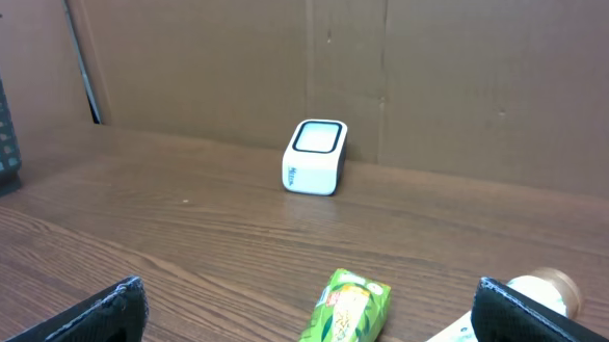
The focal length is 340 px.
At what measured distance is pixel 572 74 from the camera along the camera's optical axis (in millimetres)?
464

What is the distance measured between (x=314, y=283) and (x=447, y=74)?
0.391 m

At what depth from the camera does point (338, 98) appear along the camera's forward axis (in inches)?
24.84

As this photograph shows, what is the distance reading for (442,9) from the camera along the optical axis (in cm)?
50.3

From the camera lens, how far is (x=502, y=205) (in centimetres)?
49.4

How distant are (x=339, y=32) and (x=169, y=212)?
0.408 meters

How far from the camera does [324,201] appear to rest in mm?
521

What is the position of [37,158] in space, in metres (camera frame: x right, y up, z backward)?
(-0.581, 0.027, -0.734)

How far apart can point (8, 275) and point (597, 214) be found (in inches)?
29.73

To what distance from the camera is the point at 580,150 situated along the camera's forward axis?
0.493 metres

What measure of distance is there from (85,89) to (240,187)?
733 millimetres

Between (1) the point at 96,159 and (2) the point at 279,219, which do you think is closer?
(2) the point at 279,219

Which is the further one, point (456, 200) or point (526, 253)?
point (456, 200)

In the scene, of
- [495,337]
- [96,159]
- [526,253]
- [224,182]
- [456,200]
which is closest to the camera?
[495,337]

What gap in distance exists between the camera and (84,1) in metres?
0.829

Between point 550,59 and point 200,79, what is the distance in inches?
25.73

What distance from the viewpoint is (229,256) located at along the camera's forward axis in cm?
40.9

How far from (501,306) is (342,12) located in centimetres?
57.4

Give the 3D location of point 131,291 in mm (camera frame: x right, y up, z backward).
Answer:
(-45, -32, -88)

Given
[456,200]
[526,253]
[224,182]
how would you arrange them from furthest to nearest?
1. [224,182]
2. [456,200]
3. [526,253]

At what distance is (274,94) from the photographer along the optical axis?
68.9cm

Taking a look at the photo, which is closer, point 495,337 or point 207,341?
point 495,337

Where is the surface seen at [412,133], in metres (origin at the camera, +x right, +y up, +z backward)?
(0.191, 0.066, -0.596)
